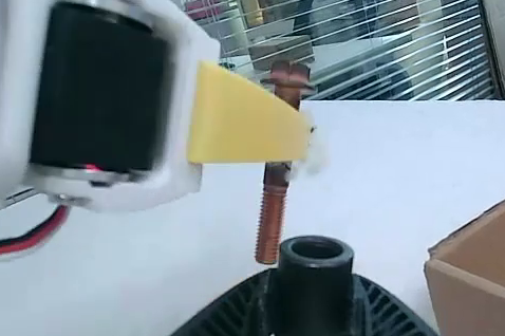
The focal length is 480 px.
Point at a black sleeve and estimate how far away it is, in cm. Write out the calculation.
Location: (310, 335)
Edges: (269, 311), (351, 316)
Apparent span = sqrt((351 - 269)^2 + (316 - 311)^2) = 82 px
Real span: about 2.1 cm
Distance = focal length * real span / apparent span = 480 * 2.1 / 82 = 12.3 cm
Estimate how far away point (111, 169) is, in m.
0.090
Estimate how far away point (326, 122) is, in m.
0.508
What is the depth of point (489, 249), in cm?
19.4
